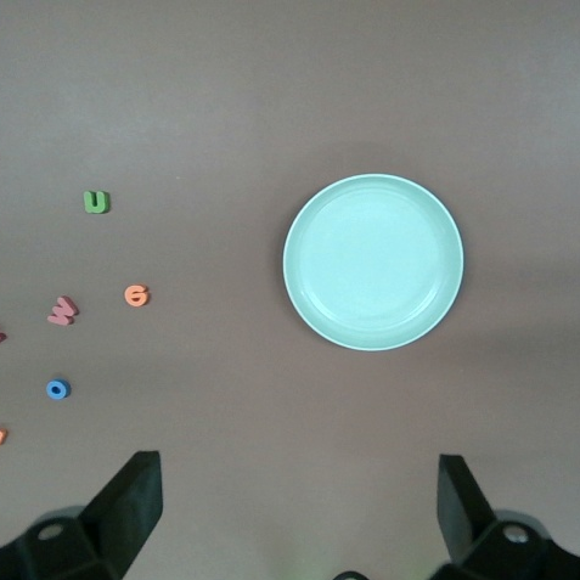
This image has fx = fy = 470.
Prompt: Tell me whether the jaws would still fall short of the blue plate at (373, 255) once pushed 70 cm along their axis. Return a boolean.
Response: false

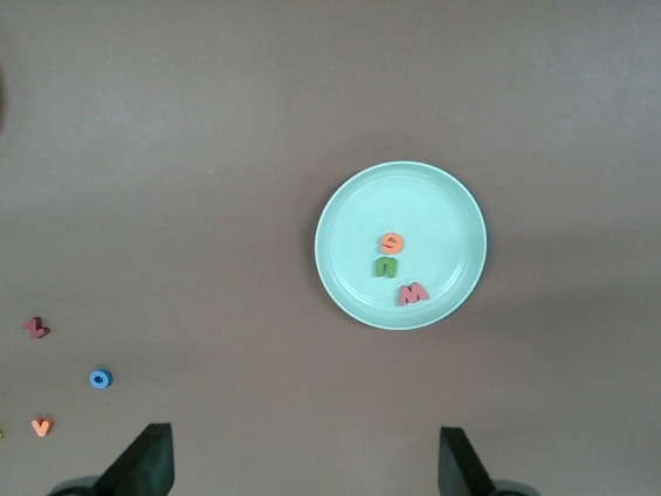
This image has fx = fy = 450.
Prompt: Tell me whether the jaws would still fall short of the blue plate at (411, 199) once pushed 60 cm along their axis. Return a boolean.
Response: false

